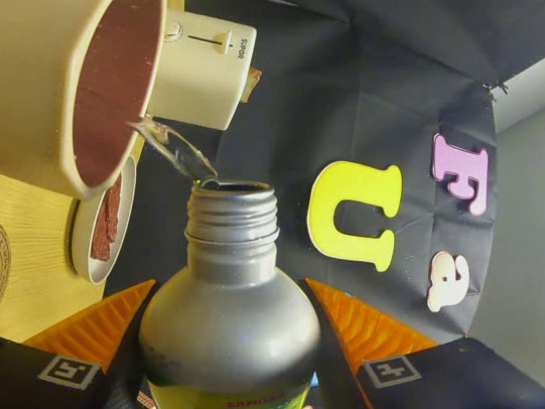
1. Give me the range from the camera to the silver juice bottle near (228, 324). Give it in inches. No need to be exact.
4 inches
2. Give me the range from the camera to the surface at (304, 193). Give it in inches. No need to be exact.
33 inches
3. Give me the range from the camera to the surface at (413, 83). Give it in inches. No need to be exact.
42 inches
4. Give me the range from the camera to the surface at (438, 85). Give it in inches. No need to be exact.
44 inches
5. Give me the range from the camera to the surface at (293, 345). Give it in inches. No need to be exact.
4 inches
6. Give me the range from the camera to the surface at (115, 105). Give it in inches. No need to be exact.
4 inches
